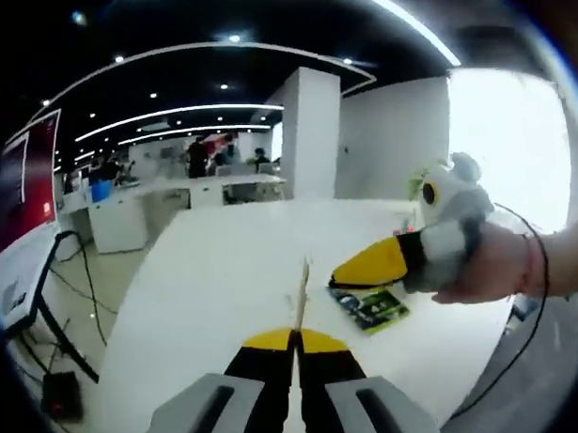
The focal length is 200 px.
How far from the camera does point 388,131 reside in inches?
99.82

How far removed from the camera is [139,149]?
4.153 m

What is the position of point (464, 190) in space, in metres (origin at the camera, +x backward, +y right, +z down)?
(-0.123, 0.152, -0.029)

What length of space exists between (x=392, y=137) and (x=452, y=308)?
9.359 ft

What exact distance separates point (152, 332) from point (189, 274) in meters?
0.192

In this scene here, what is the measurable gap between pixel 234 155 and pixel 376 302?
427.7 cm

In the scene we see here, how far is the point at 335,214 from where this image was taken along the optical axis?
93.4cm

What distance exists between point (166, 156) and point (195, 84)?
2.340 metres

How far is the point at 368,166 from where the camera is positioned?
3.021m

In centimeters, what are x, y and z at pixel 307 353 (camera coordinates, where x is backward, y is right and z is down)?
(-7.4, 0.8, 6.2)

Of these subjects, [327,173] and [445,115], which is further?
[327,173]

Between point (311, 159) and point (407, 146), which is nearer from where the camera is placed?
point (407, 146)

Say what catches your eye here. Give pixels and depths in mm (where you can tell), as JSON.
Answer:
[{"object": "thin gold packet", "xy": [302, 296]}, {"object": "white pillar", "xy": [309, 134], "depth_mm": 2711}]

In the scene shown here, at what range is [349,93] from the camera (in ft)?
10.398

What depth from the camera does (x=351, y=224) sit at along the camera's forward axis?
792 millimetres

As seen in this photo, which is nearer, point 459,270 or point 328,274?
point 459,270

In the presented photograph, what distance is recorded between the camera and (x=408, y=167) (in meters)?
2.310

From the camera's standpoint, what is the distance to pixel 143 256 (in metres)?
1.921
